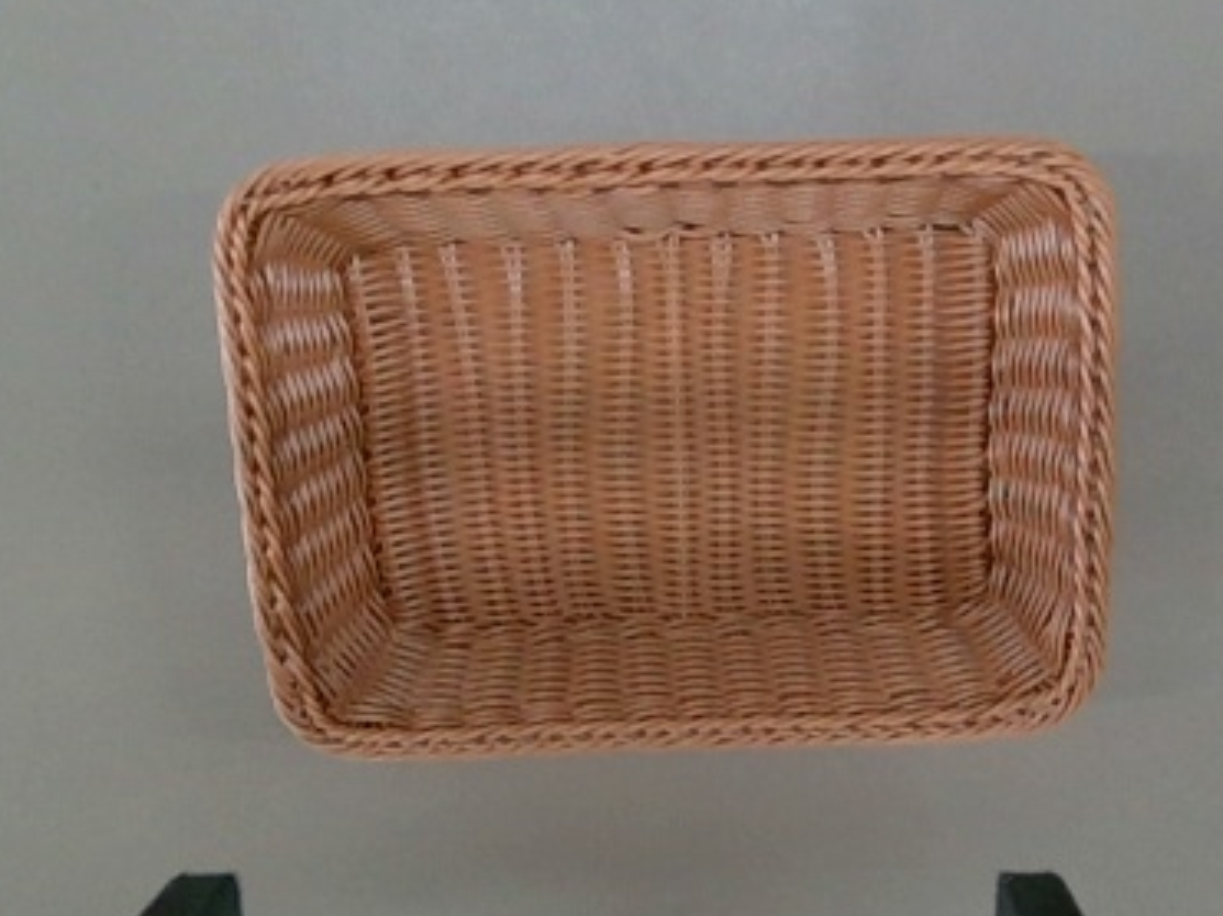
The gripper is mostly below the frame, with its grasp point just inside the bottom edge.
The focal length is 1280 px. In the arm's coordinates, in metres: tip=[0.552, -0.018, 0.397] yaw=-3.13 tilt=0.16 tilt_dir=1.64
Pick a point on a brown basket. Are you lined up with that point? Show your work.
Brown basket: at (644, 446)
Spot straight below the gripper: (668, 339)
Gap right in the image: about -0.012 m
Gap up in the image: about -0.046 m
Image right, in the arm's axes = (cos(yaw), sin(yaw)) = (cos(-3.13), sin(-3.13)) = (-1.000, -0.012)
Image up, in the arm's axes = (-sin(yaw), cos(yaw)) = (0.012, -1.000)
Move = gap right * image right + gap up * image up = -0.012 * (-1.000, -0.012) + (-0.046) * (0.012, -1.000) = (0.011, 0.046) m
New position = tip + move = (0.552, -0.018) + (0.011, 0.046) = (0.563, 0.028) m
Distance to move = sqrt(0.011^2 + 0.046^2) = 0.047 m
Lined up (within 0.02 m)? 0.047 >= 0.02, so no
